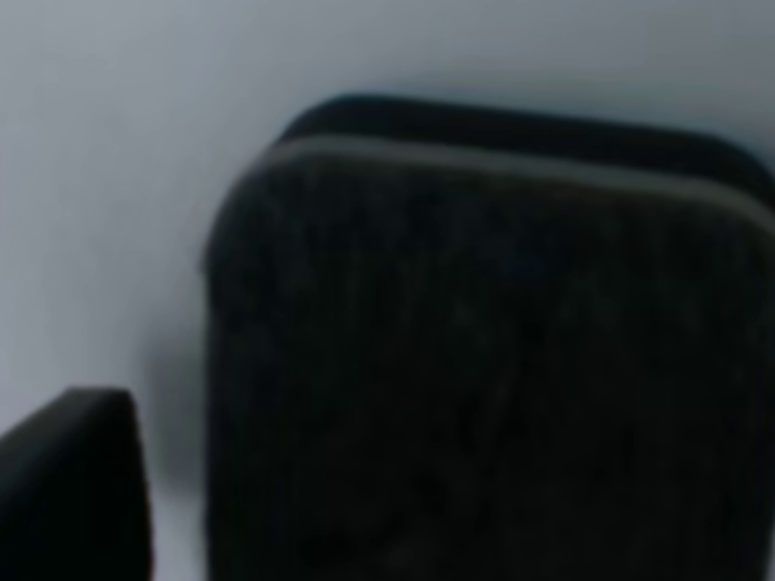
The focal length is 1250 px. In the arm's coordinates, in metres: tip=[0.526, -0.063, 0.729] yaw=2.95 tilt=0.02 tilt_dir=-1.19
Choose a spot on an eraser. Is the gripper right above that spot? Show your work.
Eraser: at (506, 364)
Going straight down, the gripper lands at: (622, 444)
Offset right in the image ≈ -0.010 m
Offset up in the image ≈ 0.014 m
Image right, in the arm's axes = (cos(yaw), sin(yaw)) = (cos(2.95), sin(2.95)) = (-0.982, 0.190)
Image up, in the arm's axes = (-sin(yaw), cos(yaw)) = (-0.190, -0.982)
Move = offset right * image right + offset up * image up = -0.010 * (-0.982, 0.190) + 0.014 * (-0.190, -0.982) = (0.007, -0.016) m
Target = tip + move = (0.526, -0.063) + (0.007, -0.016) = (0.533, -0.079) m
Length of the move = sqrt(0.007^2 + (-0.016)^2) = 0.017 m
Lined up (within 0.02 m)? 0.017 < 0.02, so yes
